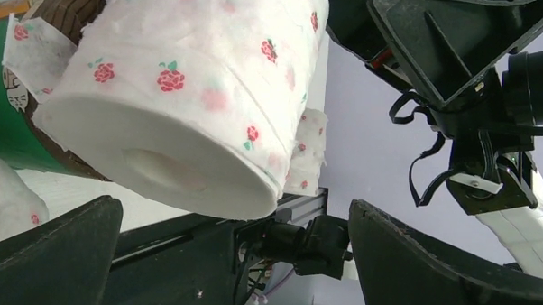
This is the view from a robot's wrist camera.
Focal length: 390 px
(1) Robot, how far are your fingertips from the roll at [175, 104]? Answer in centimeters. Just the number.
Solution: 4.4
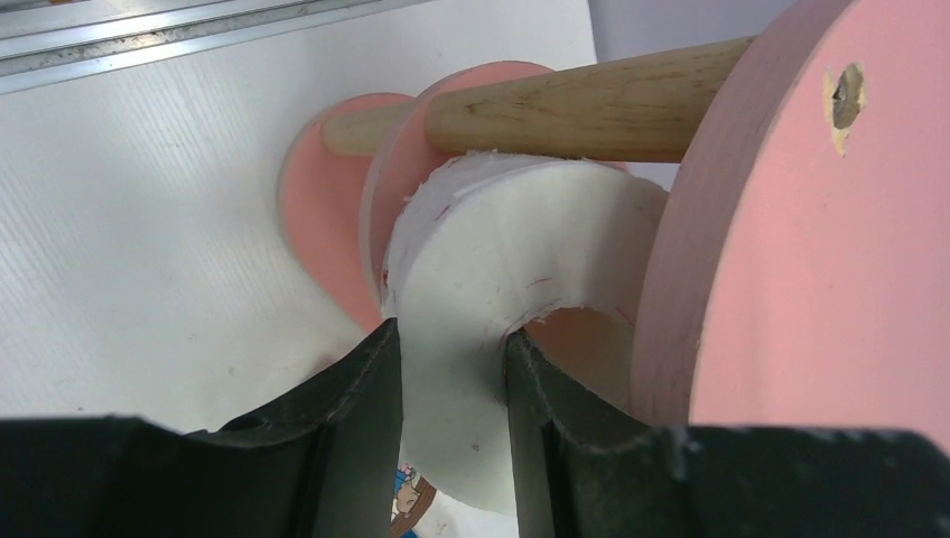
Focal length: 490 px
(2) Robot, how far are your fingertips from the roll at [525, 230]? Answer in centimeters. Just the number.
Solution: 3.8
